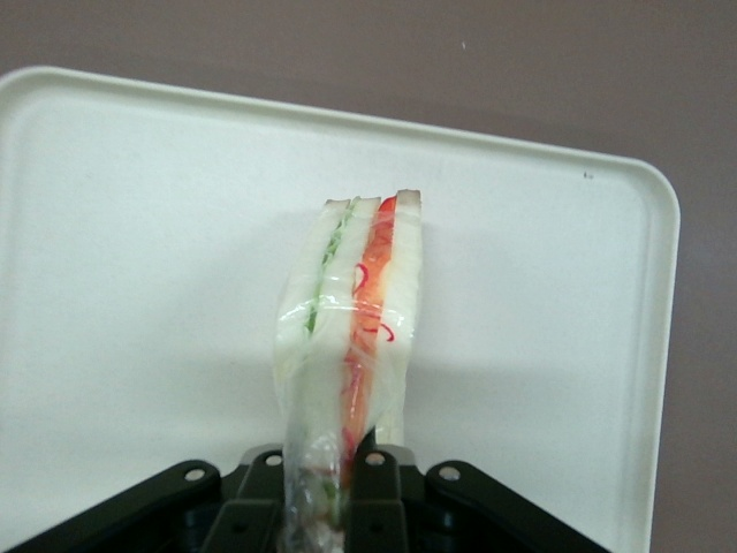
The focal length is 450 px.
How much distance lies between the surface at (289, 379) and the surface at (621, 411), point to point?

~226 mm

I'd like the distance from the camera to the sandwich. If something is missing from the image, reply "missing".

~143 mm

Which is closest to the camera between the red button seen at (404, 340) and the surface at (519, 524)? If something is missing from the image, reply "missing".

missing

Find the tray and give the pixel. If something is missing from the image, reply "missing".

(138, 230)

